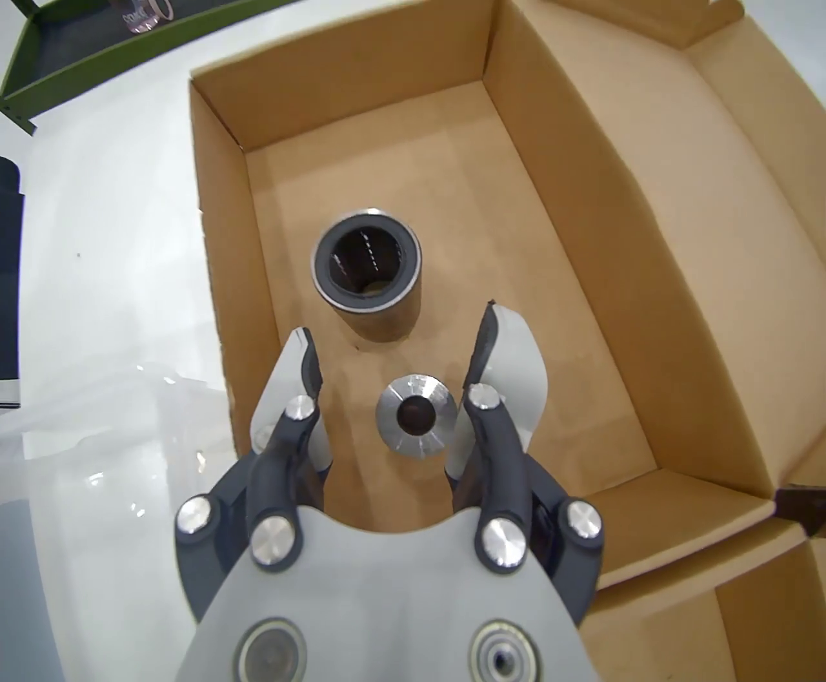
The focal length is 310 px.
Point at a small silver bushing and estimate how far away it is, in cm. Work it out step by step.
Position in the image: (417, 415)
Edges: (407, 455), (424, 374)
Size in the image = √((424 - 407)² + (455 - 374)²) = 83 px
True size ≈ 3.7 cm
Depth = focal length · true size / size in the image = 310 · 3.7 / 83 = 13.8 cm
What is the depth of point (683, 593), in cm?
10.1
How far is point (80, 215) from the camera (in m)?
0.251
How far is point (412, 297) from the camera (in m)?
0.144
